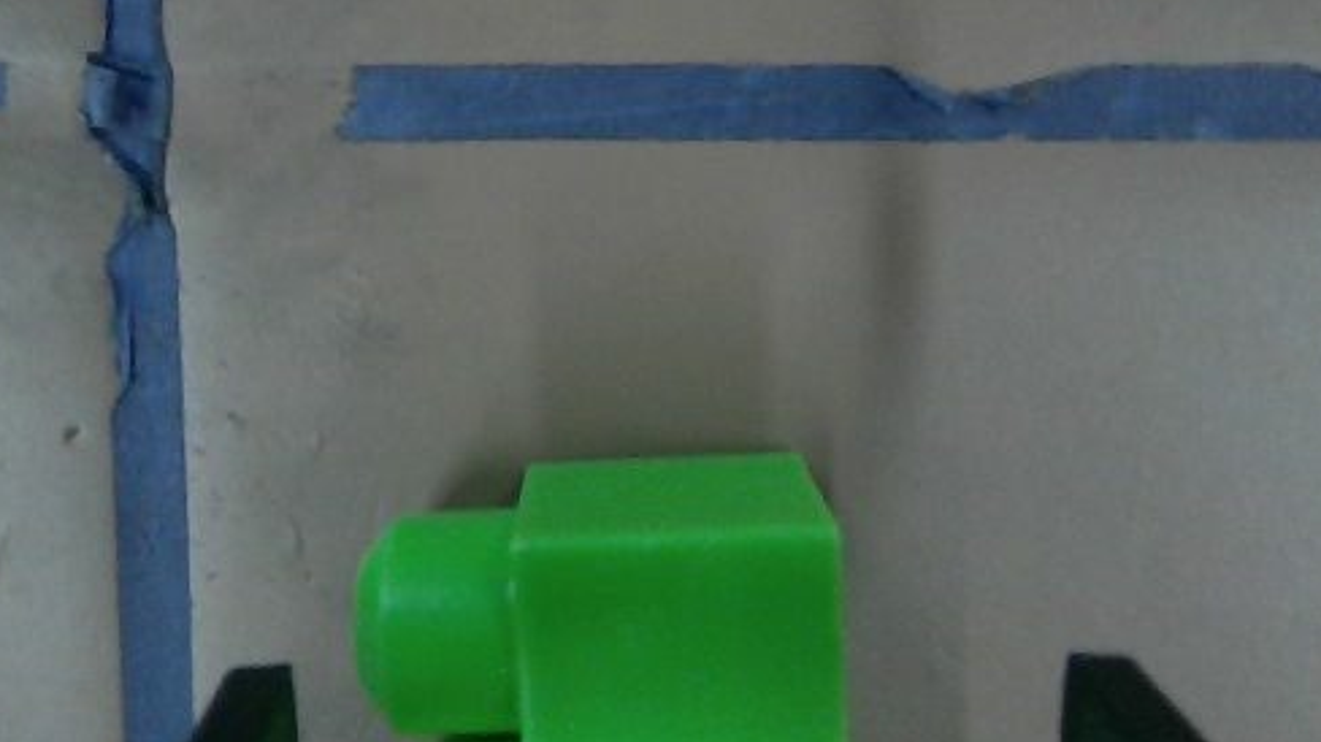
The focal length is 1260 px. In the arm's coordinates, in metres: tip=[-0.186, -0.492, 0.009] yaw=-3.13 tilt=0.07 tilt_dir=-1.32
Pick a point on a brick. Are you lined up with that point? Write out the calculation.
Brick: at (642, 672)
Spot straight below the gripper: (672, 688)
Error right in the image ~ -0.004 m
Error up in the image ~ 0.008 m
Image right, in the arm's axes = (cos(yaw), sin(yaw)) = (cos(-3.13), sin(-3.13)) = (-1.000, -0.012)
Image up, in the arm's axes = (-sin(yaw), cos(yaw)) = (0.012, -1.000)
Move = error right * image right + error up * image up = -0.004 * (-1.000, -0.012) + 0.008 * (0.012, -1.000) = (0.004, -0.008) m
Target = tip + move = (-0.186, -0.492) + (0.004, -0.008) = (-0.182, -0.500) m
Length of the move = sqrt(0.004**2 + (-0.008)**2) = 0.009 m
Lined up (within 0.02 m)? 0.009 < 0.02, so yes
